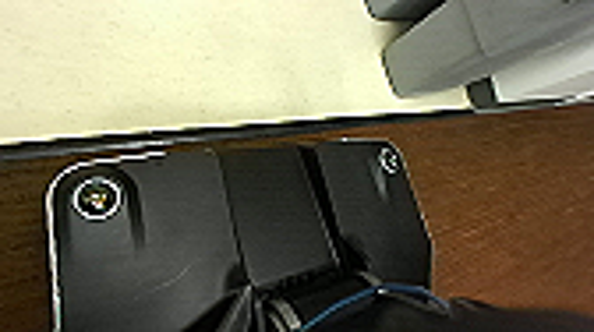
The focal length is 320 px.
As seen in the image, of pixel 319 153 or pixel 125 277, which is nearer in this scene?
pixel 125 277

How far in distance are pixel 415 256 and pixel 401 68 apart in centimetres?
73.7

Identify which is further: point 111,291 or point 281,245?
point 281,245

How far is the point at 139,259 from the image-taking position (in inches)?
17.15

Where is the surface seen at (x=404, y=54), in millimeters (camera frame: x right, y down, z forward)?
(377, -391, 1122)

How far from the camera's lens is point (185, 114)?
2.640 feet

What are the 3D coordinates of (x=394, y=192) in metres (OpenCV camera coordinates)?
(0.207, 0.055, 0.683)

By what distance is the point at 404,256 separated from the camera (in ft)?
2.121

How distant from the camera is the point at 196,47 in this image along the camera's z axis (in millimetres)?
857

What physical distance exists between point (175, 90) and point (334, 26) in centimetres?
62.0

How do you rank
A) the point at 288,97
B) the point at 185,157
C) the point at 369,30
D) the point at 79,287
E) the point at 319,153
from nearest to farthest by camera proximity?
1. the point at 79,287
2. the point at 185,157
3. the point at 319,153
4. the point at 288,97
5. the point at 369,30

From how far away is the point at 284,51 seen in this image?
39.27 inches

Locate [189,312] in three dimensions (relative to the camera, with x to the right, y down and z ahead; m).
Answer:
(-0.148, 0.201, 0.441)

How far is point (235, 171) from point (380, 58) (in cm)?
88.1

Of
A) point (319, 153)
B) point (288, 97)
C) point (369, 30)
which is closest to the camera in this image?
point (319, 153)

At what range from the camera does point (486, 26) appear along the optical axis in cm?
88.6

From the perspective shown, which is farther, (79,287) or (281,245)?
(281,245)

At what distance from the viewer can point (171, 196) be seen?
47.5 centimetres

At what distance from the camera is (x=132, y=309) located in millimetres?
418

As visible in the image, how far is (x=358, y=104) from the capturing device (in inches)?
43.66

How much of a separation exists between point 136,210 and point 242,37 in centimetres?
65.7

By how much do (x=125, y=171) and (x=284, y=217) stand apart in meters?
0.266

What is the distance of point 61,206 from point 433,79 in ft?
3.403
